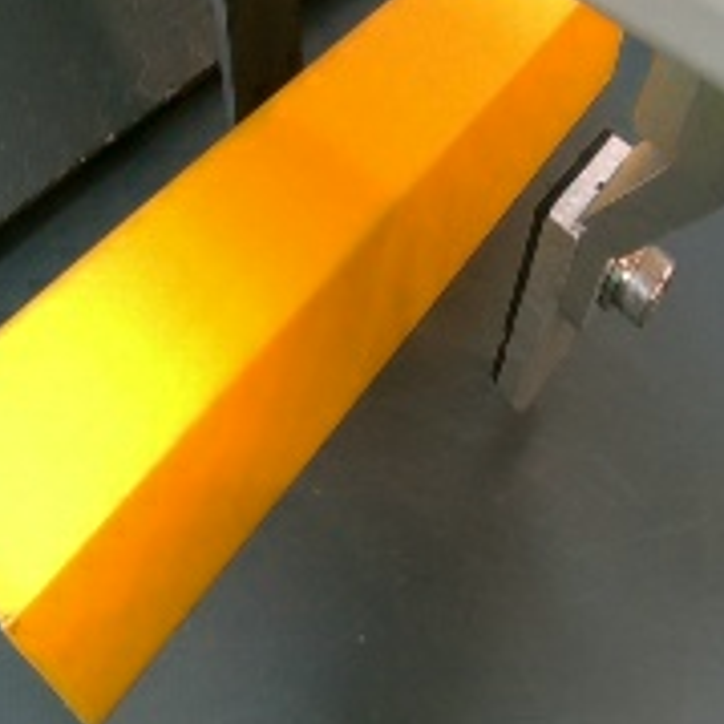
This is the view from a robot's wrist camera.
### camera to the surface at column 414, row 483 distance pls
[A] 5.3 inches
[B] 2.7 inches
A

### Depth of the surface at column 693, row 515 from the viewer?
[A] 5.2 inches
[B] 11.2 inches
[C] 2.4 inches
A

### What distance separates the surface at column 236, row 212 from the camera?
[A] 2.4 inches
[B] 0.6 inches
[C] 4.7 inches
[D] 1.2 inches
C

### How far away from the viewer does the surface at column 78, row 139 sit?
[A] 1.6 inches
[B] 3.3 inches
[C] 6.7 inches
C

